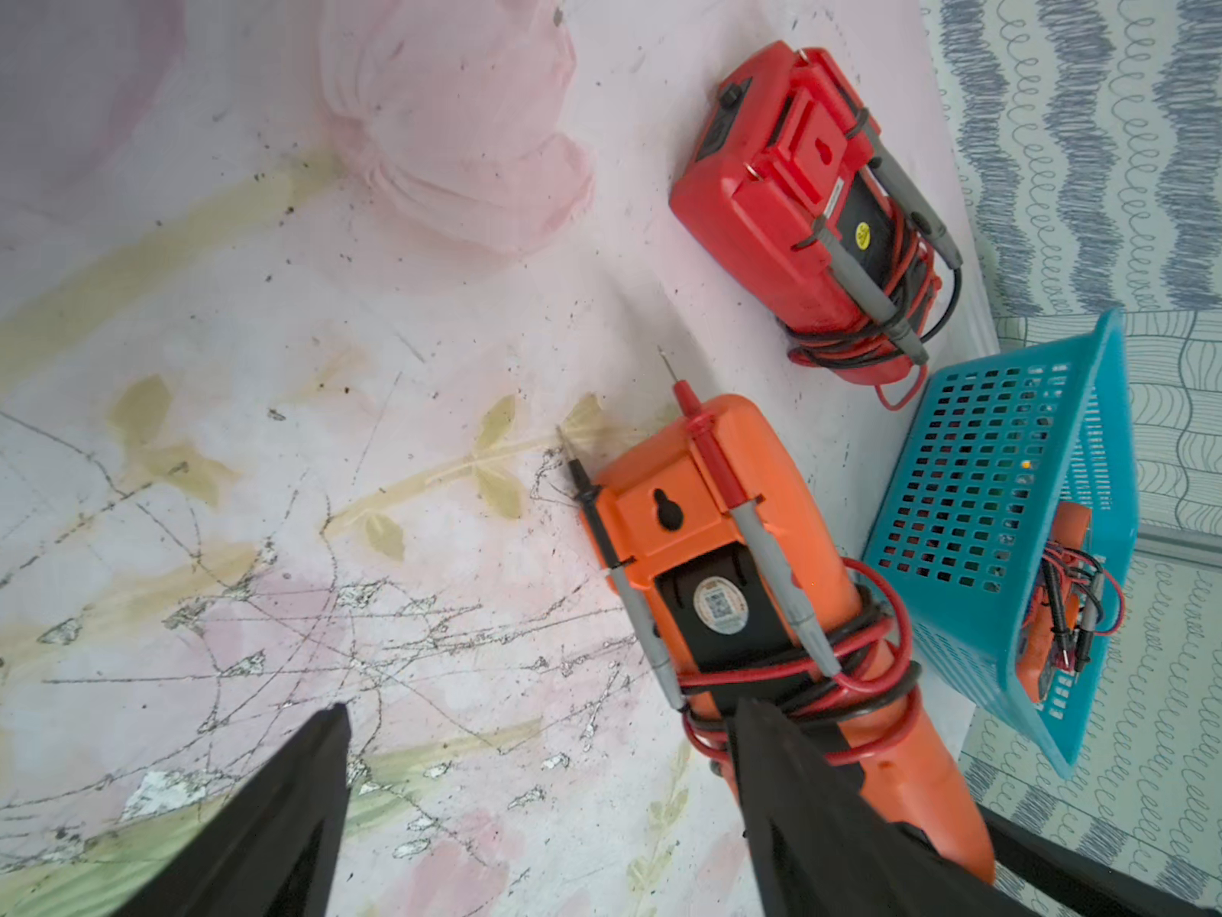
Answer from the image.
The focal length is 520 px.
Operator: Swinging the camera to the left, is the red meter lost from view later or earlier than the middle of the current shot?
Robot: earlier
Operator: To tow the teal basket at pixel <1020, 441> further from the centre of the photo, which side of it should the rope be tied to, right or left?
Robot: right
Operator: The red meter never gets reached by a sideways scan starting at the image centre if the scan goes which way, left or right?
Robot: left
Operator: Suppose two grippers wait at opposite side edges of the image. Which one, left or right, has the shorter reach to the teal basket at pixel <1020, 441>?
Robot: right
